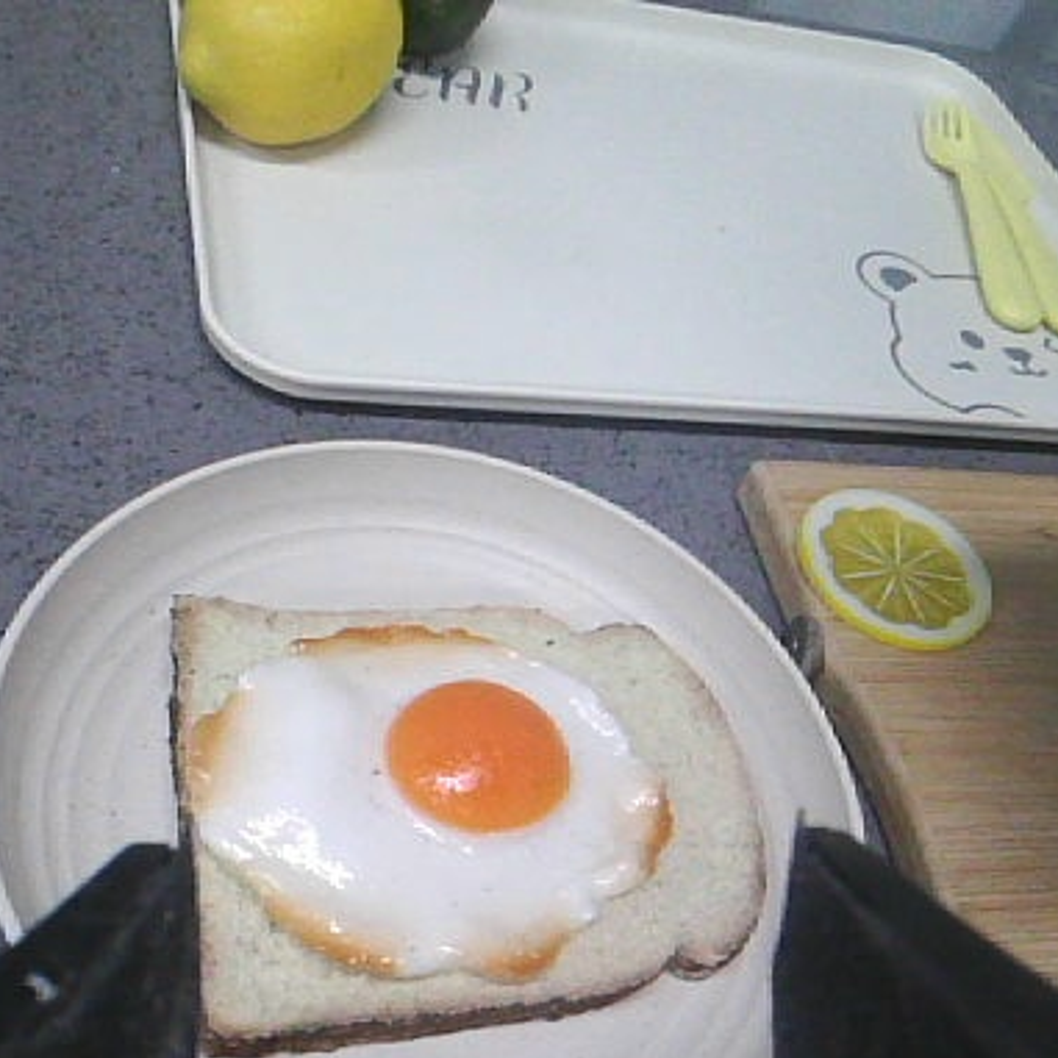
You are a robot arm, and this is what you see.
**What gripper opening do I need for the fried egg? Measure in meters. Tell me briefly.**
Approximately 0.088 m.

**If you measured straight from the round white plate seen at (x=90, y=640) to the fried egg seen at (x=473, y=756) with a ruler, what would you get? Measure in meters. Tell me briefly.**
roughly 0.095 m

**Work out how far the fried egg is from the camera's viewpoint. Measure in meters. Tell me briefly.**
Looks like 0.300 m.

